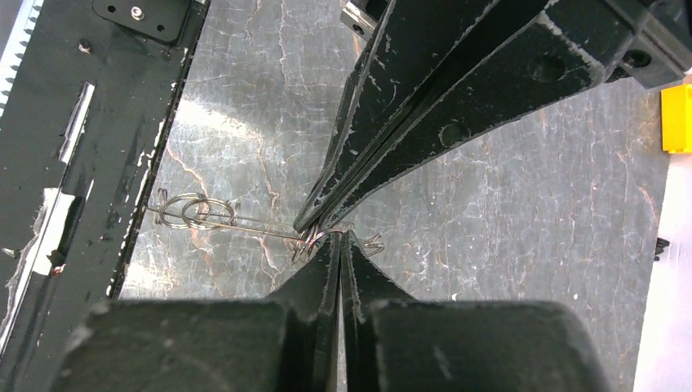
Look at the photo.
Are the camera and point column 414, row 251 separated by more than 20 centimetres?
Yes.
